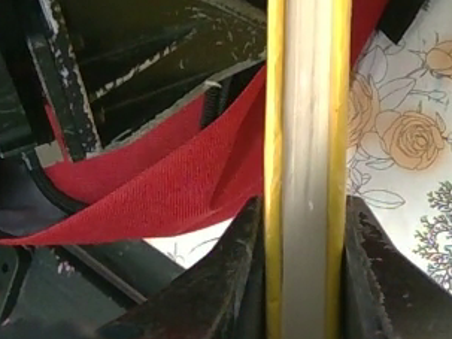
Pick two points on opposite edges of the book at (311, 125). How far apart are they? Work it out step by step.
Real size ≈ 1.3 cm
Endpoints: (265, 124), (344, 126)
Size in pixels = √((344 − 265)² + (126 − 124)²) = 79 px
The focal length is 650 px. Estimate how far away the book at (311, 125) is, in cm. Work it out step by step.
Distance from the camera = focal length × real size / size in pixels = 650 × 1.3 / 79 = 10.7 cm
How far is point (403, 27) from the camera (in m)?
0.294
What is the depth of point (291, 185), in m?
0.106
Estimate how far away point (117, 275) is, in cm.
37.9
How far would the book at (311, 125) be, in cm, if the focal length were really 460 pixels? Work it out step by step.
Distance from the camera = focal length × real size / size in pixels = 460 × 1.3 / 79 = 7.6 cm
